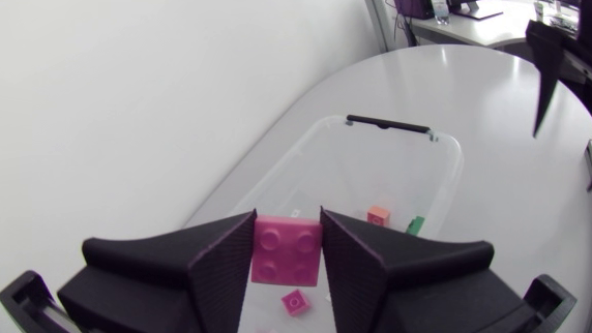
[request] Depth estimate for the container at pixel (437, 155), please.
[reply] Around 21.9cm.
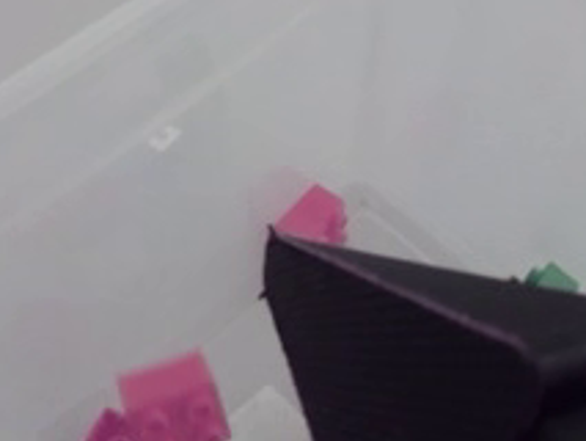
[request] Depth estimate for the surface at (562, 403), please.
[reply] Around 4.7cm.
